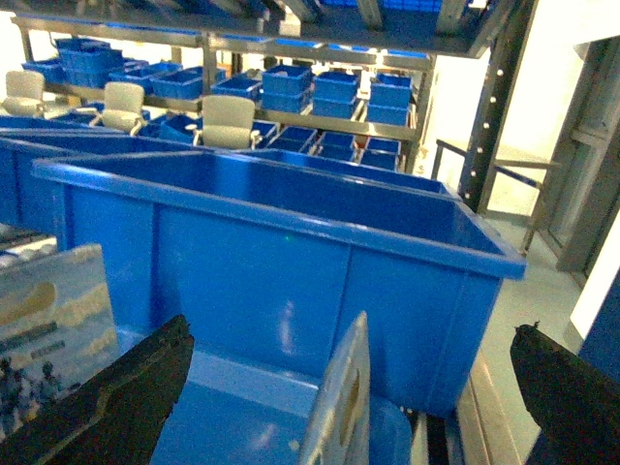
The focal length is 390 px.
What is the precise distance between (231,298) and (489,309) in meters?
0.234

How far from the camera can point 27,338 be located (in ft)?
0.776

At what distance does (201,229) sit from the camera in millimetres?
360

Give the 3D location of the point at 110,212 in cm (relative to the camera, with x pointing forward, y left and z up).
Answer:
(37.8, 20.2, 2.6)

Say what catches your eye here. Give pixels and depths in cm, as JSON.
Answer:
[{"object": "gift bag", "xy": [339, 402], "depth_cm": 16.9}, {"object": "blue bin", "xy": [280, 262], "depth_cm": 35.1}]

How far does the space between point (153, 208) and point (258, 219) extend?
0.104 metres

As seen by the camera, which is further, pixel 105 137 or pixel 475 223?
pixel 105 137

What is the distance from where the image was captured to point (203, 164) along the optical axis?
70.7 centimetres

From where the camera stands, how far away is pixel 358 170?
0.905 meters

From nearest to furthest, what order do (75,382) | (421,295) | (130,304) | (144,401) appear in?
(144,401)
(75,382)
(421,295)
(130,304)

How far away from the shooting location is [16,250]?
2.404ft

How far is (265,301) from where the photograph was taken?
1.201ft

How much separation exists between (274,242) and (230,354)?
0.424 ft

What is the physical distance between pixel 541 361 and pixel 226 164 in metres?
0.683

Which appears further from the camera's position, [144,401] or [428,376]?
[428,376]

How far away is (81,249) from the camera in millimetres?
267

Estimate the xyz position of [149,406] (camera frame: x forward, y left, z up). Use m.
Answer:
(0.081, 0.035, -0.035)

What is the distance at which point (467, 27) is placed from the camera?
2.519 feet
